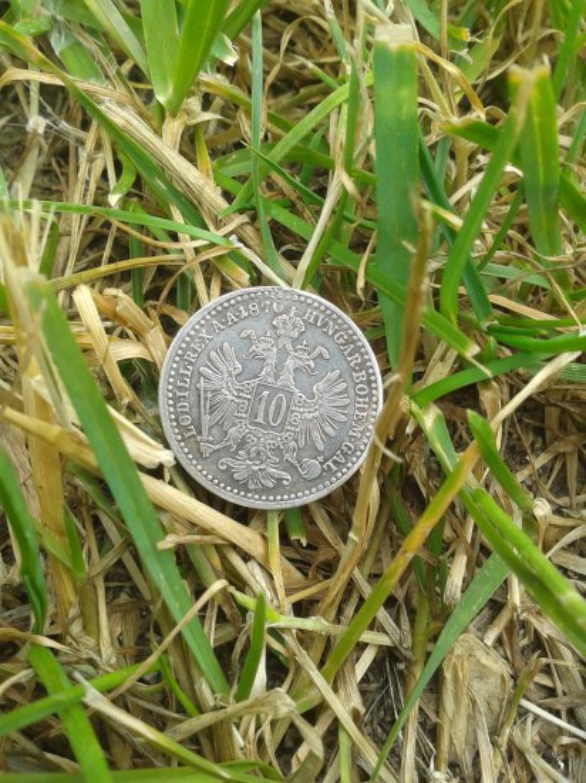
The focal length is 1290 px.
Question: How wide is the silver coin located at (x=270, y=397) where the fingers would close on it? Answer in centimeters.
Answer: 1.8 cm

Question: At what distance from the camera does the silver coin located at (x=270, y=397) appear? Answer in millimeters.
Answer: 106 mm

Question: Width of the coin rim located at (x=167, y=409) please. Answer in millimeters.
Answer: 18 mm

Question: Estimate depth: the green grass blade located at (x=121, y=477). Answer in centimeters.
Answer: 9.2 cm

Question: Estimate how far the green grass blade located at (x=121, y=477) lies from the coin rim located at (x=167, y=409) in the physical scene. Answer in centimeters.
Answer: 1.3 cm

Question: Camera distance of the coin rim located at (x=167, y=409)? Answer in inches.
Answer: 4.1 in

